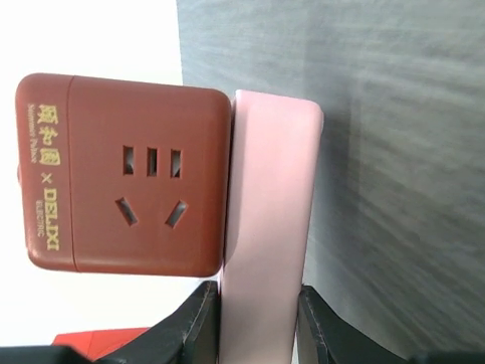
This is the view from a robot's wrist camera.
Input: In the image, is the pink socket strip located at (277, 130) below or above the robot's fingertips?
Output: Above
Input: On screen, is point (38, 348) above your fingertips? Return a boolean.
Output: False
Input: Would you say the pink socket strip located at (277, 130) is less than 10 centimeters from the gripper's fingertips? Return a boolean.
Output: True
